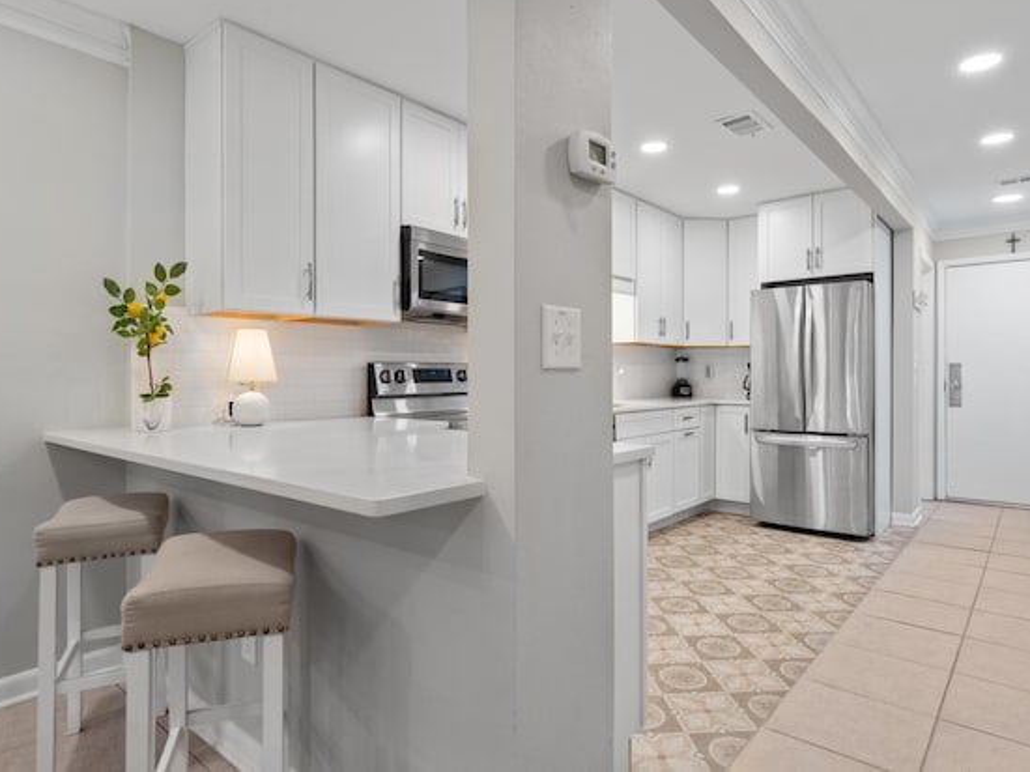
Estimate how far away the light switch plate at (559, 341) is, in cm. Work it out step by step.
Opposite edges: (561, 306), (561, 370)
Real span ≈ 12.4 cm
Span in pixels = 370 − 306 = 64 px
Focal length ≈ 630 px
Depth = focal length × real span ÷ span in pixels = 630 × 12.4 ÷ 64 = 122.1 cm
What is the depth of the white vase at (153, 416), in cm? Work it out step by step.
Opposite edges: (155, 397), (155, 431)
Real span ≈ 12.0 cm
Span in pixels = 431 − 397 = 34 px
Depth = focal length × real span ÷ span in pixels = 630 × 12.0 ÷ 34 = 222.4 cm
